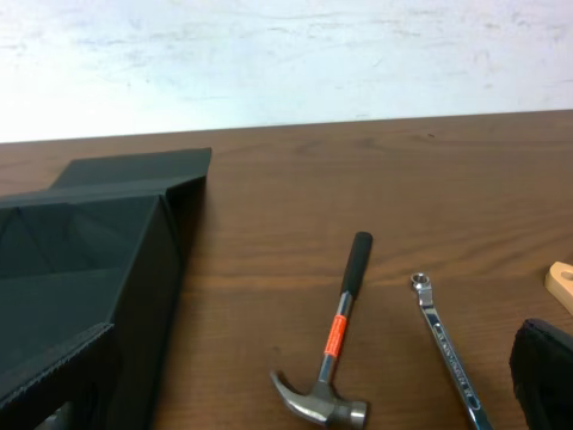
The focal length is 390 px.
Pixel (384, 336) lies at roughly 28.5 centimetres from the camera.
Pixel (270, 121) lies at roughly 59.8 centimetres from the camera.
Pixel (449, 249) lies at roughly 35.5 centimetres from the camera.
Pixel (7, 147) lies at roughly 60.7 centimetres from the camera.
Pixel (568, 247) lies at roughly 34.2 centimetres from the camera.
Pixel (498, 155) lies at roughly 48.6 centimetres from the camera.
